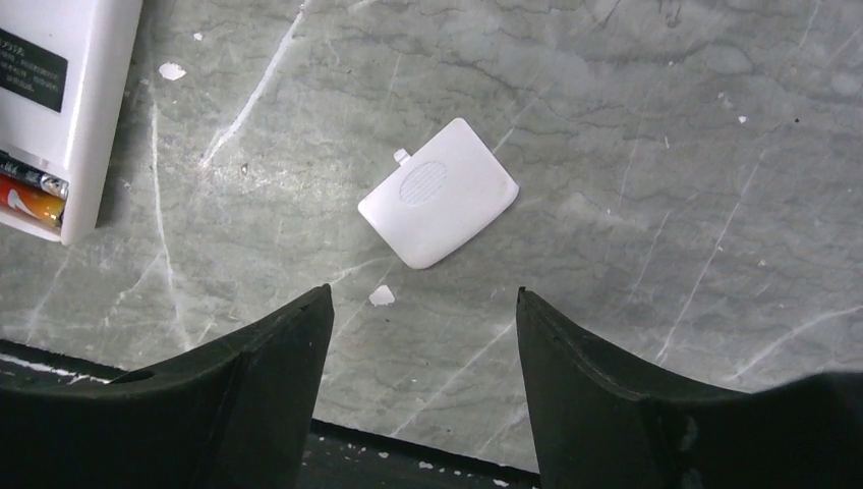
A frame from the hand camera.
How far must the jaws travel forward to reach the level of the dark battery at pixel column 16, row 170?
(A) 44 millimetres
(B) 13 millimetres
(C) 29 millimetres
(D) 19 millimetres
(C) 29 millimetres
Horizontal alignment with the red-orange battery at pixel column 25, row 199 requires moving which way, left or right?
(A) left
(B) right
(A) left
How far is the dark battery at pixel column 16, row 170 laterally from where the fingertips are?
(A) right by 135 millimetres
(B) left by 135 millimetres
(B) left by 135 millimetres
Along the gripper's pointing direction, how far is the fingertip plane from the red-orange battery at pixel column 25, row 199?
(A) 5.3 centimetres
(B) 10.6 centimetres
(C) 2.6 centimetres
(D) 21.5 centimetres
(C) 2.6 centimetres
